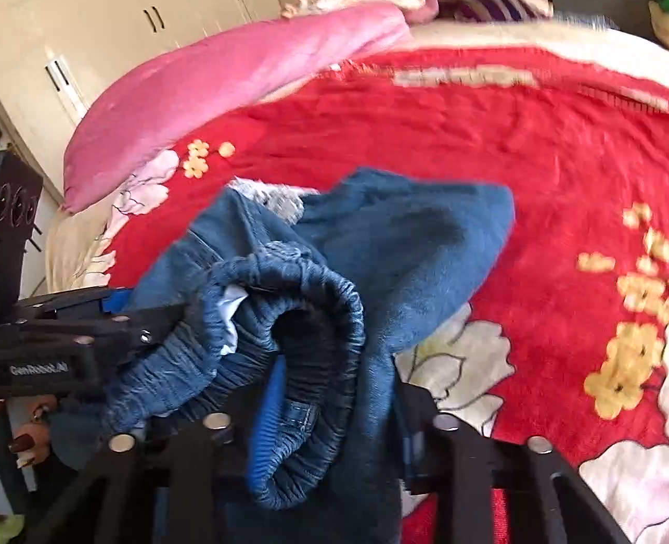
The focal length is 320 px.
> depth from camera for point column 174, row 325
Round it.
~0.12 meters
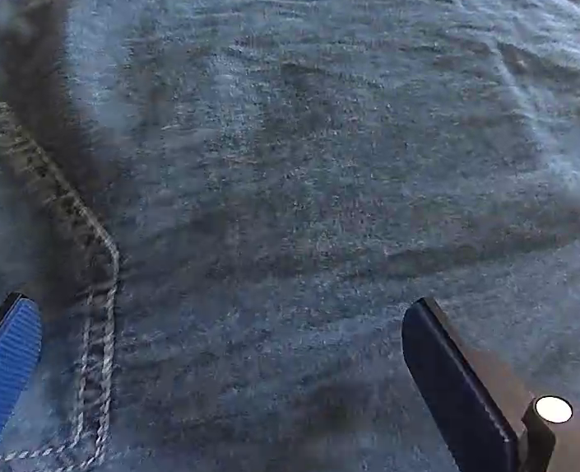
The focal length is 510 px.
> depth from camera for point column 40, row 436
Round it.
~0.09 meters
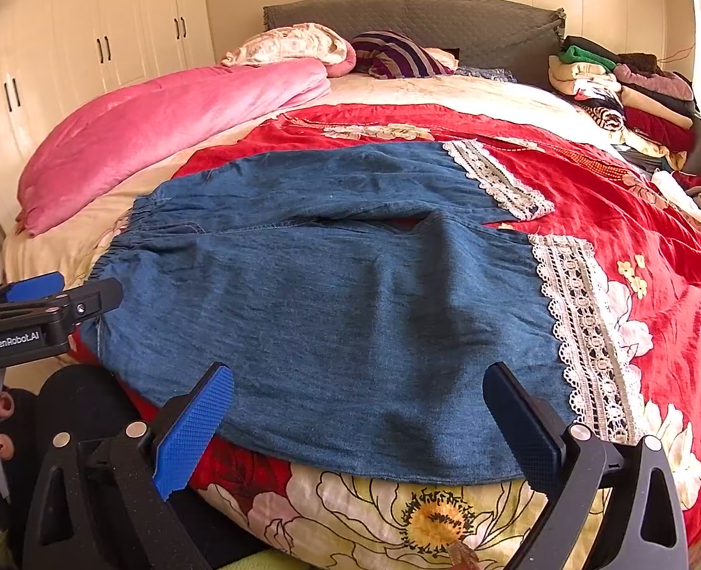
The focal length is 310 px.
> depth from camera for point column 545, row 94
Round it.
~1.07 meters
